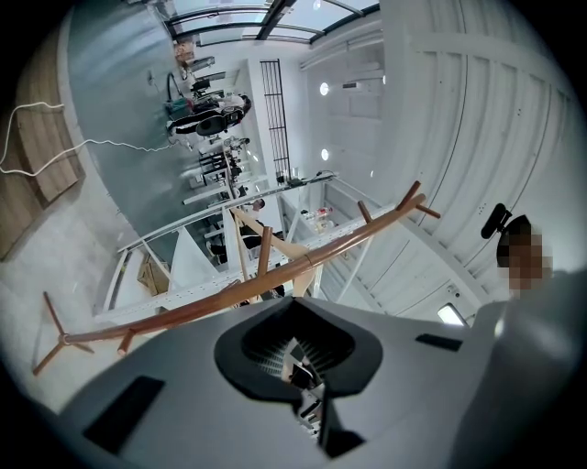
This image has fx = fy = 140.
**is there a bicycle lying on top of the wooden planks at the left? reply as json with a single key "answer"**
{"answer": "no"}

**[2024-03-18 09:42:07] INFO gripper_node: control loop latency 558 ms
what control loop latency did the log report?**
558 ms

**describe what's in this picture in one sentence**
a fisheye view, turned on its side, of a bright white workshop-like room with a long brown wooden pole with pegs across the middle, a grey and black gripper at the bottom, and a person with a blurred face at the right.

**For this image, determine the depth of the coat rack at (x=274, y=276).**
0.8 feet.

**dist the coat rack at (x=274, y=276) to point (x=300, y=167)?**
18.8 feet.

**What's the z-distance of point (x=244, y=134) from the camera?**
12.8 feet.

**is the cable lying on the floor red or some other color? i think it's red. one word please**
white

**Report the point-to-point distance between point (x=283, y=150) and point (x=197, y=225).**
14.6 feet.

